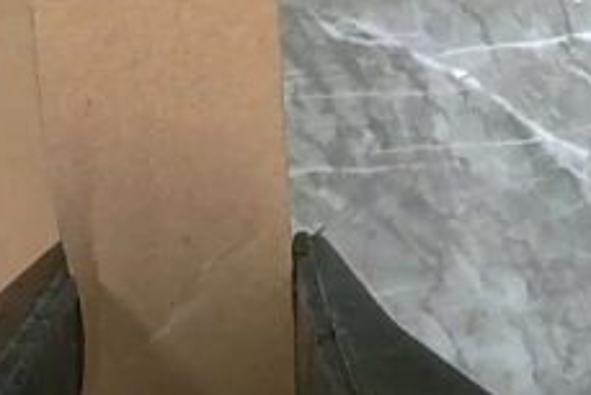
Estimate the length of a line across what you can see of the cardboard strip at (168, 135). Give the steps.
Physical span ≈ 2.8 cm
Edge pixels: (47, 144), (281, 128)
Span in the image = sqrt((281 - 47)^2 + (144 - 128)^2) = 235 px
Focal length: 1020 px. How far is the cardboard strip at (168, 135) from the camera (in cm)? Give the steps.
Depth = focal length * physical span / span in the image = 1020 * 2.8 / 235 = 12.2 cm
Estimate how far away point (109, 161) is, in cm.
12.2
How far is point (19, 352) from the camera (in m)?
0.097
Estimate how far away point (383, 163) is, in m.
0.263
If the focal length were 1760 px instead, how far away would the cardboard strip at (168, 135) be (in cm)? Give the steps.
Depth = focal length * physical span / span in the image = 1760 * 2.8 / 235 = 21.0 cm
